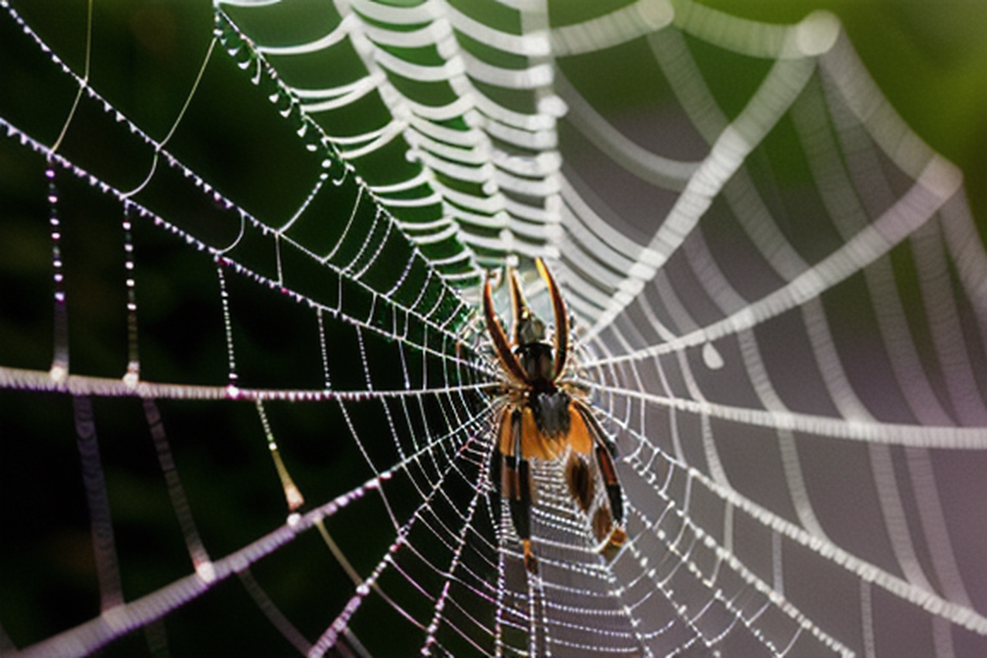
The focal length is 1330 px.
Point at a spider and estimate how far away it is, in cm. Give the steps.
Position in the image: (549, 420)
Edges: (508, 269), (597, 550)
Span in the image = √((597 - 508)² + (550 - 269)²) = 295 px
Actual span ≈ 3.0 cm
Distance = focal length · actual span / span in the image = 1330 · 3.0 / 295 = 13.5 cm
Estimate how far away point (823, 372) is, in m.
0.14
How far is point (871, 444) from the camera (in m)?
0.14
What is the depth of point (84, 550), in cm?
8.1
